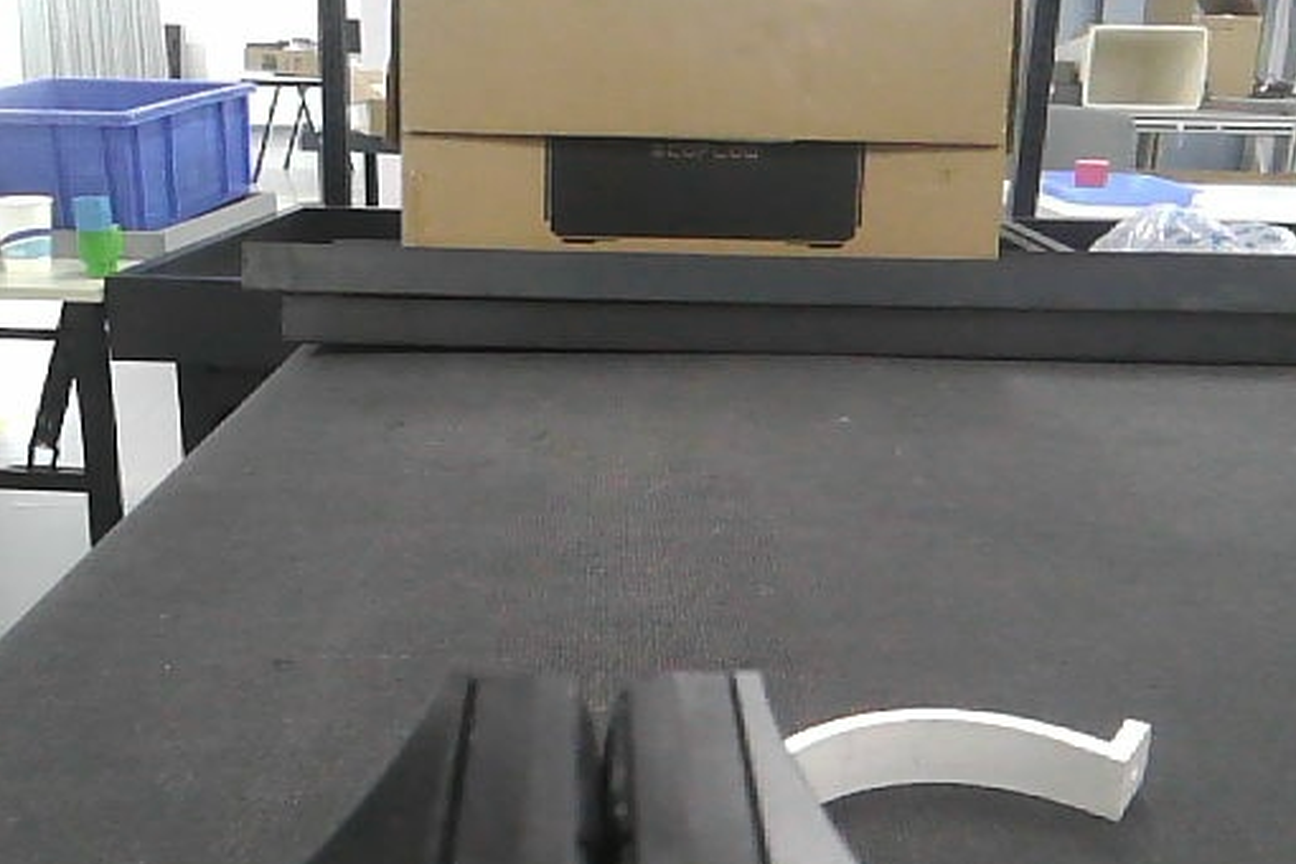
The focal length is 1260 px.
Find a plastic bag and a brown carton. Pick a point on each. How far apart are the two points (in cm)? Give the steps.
Plastic bag: pixel (1162, 227), depth ~ 171.2 cm
Brown carton: pixel (773, 110), depth ~ 94.7 cm
Offset across the image ~ 63.7 cm
Depth offset = 171.2 - 94.7 = 76.5 cm
Straight-line distance = sqrt(offset across the image**2 + depth offset**2) = sqrt(63.7**2 + 76.5**2) = 99.5 cm
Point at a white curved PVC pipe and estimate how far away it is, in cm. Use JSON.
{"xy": [888, 748], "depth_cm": 41.4}
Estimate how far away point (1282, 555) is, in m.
0.612
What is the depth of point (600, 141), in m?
0.961
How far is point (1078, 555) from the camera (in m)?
0.604
